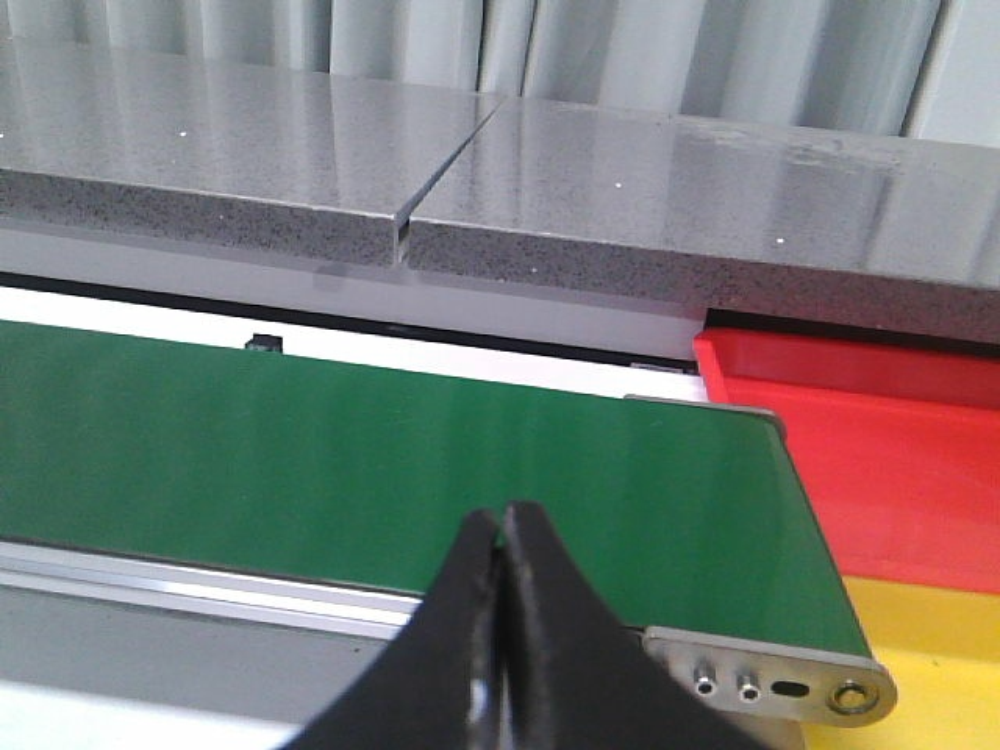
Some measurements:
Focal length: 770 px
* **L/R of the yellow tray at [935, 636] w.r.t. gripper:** right
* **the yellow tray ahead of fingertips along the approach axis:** 0.177 m
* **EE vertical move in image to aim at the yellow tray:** down
